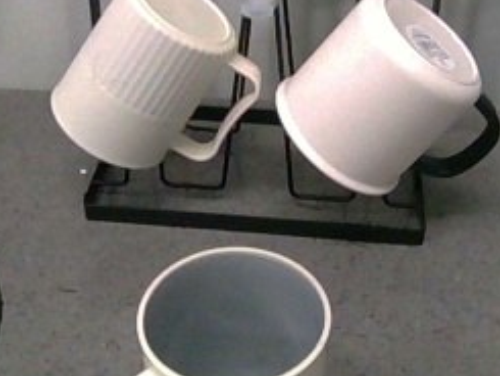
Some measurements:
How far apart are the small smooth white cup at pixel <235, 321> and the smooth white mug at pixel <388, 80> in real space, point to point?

0.149 m

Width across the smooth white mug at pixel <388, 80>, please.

0.111 m

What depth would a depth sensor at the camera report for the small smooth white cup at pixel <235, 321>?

0.401 m

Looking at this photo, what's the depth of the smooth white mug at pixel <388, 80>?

0.436 m

